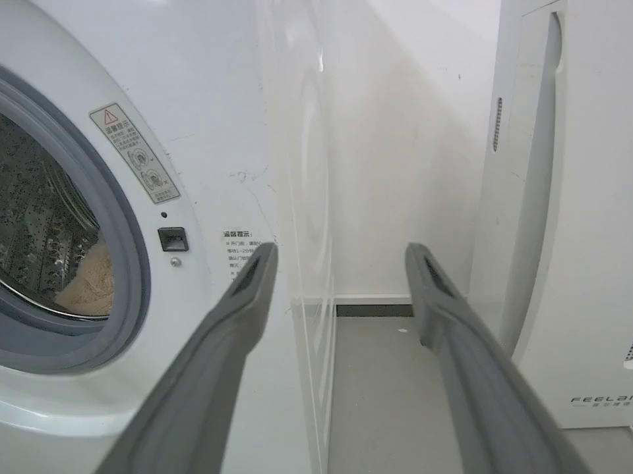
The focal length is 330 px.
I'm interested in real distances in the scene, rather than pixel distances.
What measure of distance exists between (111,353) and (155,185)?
0.682 feet

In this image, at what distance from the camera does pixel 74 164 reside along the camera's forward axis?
265 millimetres

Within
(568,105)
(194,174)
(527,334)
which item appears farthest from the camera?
(527,334)

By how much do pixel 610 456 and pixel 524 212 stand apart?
1.567 ft

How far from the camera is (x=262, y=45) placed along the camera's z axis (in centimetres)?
20.7

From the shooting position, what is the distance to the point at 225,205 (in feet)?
0.815

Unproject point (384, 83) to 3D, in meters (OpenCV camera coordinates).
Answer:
(0.143, -0.323, 0.673)

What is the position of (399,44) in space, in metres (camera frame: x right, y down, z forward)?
(0.167, -0.392, 0.643)

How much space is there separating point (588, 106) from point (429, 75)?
1.241ft

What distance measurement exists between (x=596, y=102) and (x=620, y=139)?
5.4cm

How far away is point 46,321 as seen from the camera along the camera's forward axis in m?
0.445

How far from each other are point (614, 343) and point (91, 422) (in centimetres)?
72.3

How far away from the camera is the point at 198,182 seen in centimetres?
24.3

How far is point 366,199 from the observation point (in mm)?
770

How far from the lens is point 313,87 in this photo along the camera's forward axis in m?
0.478

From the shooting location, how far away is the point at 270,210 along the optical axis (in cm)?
24.7

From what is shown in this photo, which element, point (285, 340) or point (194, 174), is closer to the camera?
point (194, 174)

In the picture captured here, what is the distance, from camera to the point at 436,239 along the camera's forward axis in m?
0.787

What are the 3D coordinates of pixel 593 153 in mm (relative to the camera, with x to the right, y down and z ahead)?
(323, -99, 354)

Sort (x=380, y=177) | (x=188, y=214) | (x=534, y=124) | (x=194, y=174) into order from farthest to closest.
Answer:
(x=380, y=177), (x=534, y=124), (x=188, y=214), (x=194, y=174)

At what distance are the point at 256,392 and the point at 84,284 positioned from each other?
1.248 ft

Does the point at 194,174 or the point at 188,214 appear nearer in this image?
the point at 194,174

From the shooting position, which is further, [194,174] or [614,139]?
[614,139]
